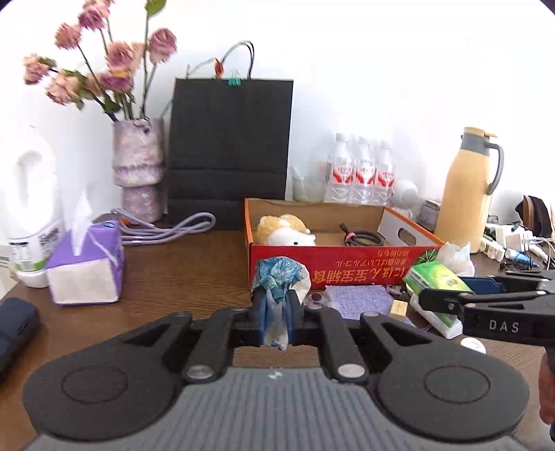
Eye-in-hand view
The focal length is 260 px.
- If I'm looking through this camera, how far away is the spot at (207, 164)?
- 50.8 cm
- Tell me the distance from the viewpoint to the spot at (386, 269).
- 36.7 cm
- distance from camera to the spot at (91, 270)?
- 25.4 cm
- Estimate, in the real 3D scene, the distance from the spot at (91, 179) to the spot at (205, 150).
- 36.7 cm
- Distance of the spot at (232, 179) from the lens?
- 52.3 cm
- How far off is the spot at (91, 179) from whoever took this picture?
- 56.5 cm
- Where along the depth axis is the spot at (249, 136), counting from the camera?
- 49.5 cm
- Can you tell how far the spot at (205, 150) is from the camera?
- 49.8 cm
